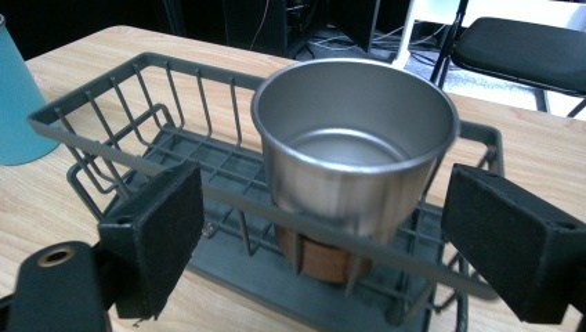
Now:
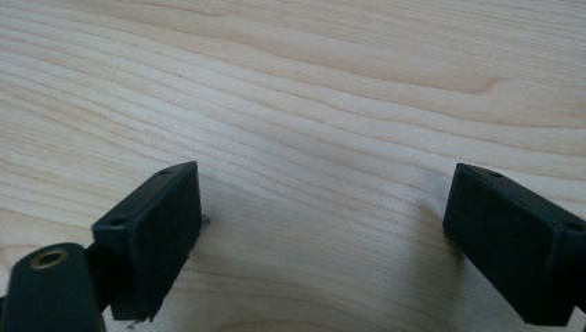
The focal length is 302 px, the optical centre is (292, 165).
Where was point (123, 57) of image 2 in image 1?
out of view
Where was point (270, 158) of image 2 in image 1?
out of view
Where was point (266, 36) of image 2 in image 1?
out of view
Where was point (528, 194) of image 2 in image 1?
on the gripper
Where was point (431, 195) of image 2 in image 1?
out of view
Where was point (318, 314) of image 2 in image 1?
out of view
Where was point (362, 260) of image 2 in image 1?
out of view
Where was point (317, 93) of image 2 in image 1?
out of view
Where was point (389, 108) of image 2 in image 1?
out of view
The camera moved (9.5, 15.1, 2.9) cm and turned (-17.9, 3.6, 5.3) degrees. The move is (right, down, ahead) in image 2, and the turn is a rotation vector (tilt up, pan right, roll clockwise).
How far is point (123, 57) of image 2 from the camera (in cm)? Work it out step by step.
Match in image 1: out of view, so can't triangulate
Depth ~ 13.8 cm
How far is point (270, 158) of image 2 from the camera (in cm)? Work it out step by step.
Match in image 1: out of view, so can't triangulate
Depth ~ 11.3 cm
